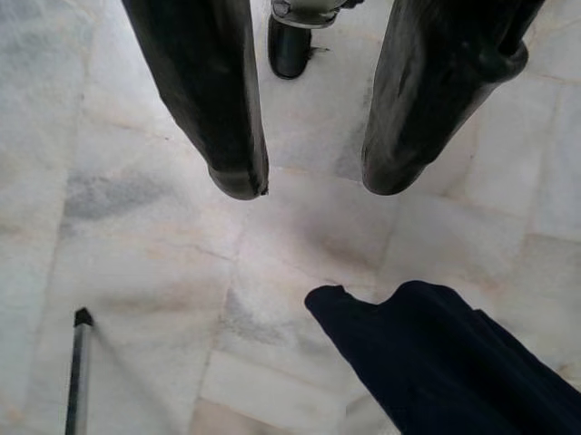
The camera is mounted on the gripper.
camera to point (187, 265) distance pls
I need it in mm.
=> 675
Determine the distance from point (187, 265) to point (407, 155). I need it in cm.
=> 64.4
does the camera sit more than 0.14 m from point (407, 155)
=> No
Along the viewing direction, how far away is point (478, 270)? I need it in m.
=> 0.715
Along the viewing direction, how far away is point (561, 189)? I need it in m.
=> 0.699
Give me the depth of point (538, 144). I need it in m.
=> 0.676
